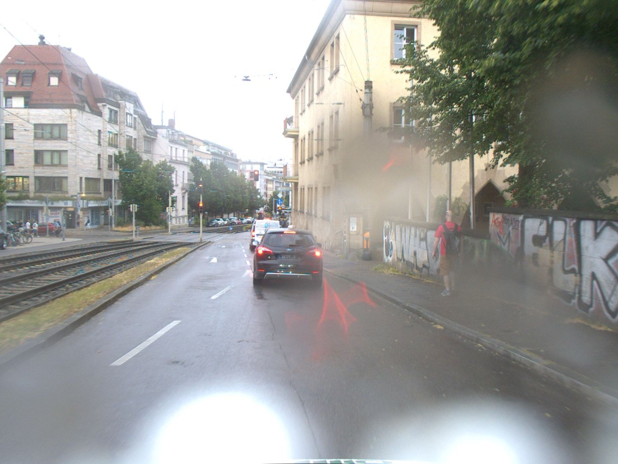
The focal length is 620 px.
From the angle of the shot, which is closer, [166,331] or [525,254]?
[166,331]

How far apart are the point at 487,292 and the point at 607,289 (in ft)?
14.4

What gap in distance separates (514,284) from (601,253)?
3.00 m

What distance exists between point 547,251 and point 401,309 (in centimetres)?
320

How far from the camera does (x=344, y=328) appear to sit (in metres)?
10.3

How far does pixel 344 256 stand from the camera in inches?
1175

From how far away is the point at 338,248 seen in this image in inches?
1351

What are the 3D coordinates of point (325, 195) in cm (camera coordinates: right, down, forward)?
(104, -217, 3838)

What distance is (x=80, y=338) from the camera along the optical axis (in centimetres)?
876

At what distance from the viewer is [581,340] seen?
8.77 m

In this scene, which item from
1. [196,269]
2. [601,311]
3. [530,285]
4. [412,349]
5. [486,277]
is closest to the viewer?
[412,349]

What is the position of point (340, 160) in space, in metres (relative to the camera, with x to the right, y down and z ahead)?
(1.65, -3.52, 32.02)

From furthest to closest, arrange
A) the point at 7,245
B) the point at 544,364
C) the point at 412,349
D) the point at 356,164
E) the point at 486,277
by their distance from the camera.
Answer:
the point at 7,245
the point at 356,164
the point at 486,277
the point at 412,349
the point at 544,364

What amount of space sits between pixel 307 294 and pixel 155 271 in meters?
7.13

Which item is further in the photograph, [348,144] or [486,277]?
[348,144]

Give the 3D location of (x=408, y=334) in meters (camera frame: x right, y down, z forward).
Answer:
(1.58, 1.56, 9.95)

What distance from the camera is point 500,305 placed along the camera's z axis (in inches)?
487

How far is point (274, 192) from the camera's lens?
194 feet

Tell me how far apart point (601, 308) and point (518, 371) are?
2743 millimetres

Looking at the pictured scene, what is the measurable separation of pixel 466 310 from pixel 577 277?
2.33 m

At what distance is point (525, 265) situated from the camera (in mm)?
11717

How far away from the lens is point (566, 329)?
9.50 m
